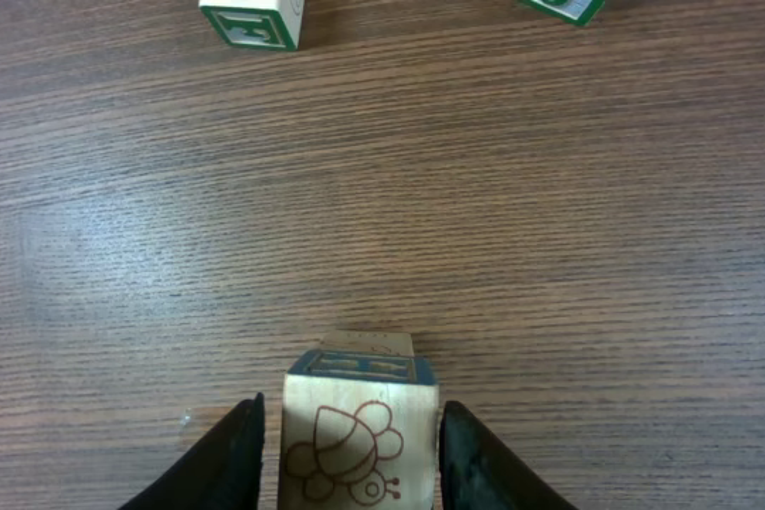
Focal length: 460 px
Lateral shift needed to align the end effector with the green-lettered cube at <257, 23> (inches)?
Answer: For the green-lettered cube at <257, 23>: 1.4 inches left.
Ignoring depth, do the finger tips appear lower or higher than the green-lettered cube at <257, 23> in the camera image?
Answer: The finger tips are lower in the camera image.
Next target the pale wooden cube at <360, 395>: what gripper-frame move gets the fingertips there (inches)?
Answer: 0.1 inches right, 0.4 inches up and 0.1 inches back in the gripper frame.
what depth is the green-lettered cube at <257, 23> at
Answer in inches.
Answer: I'd estimate 6.7 inches.
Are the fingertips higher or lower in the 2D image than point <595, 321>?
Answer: In the 2D image, the fingertips appear lower than point <595, 321>.
